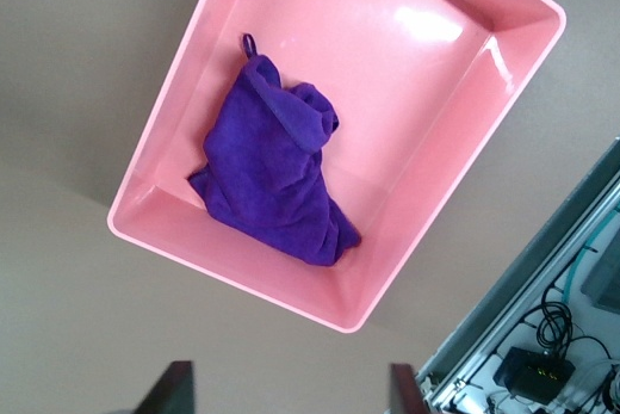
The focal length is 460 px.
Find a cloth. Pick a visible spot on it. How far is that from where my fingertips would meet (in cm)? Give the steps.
Where the fingertips would meet: pixel (295, 383), depth ≈ 16.4 cm
Cloth: pixel (260, 184), depth ≈ 45.1 cm
Ahead = object depth - fingertip depth = 45.1 - 16.4 = 28.7 cm
Right of the fingertips ≈ -5.3 cm
Down from the fingertips ≈ -9.0 cm
Total distance = sqrt(ahead^2 + right^2 + down^2) = sqrt(28.7^2 + (-5.3)^2 + (-9.0)^2) = 30.5 cm
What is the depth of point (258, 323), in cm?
54.5
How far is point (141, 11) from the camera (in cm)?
40.6
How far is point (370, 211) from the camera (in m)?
0.500
